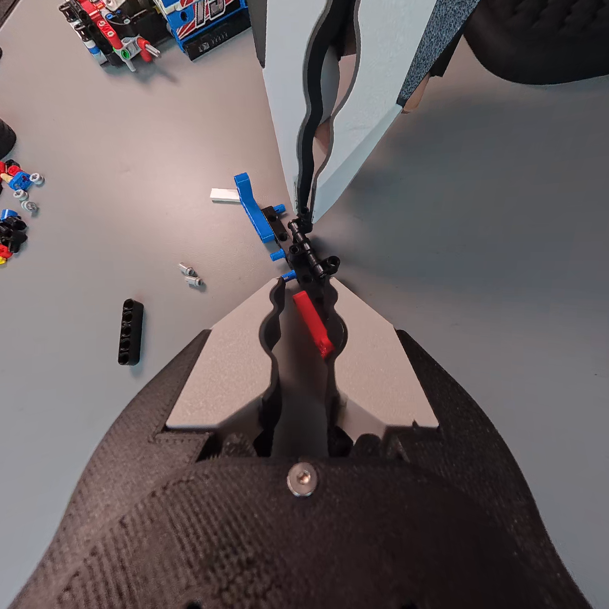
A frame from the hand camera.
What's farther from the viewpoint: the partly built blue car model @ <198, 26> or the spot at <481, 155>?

partly built blue car model @ <198, 26>

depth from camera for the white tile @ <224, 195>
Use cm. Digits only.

17.6

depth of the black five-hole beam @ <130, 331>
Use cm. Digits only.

15.2

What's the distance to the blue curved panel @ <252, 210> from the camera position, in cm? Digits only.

16.5

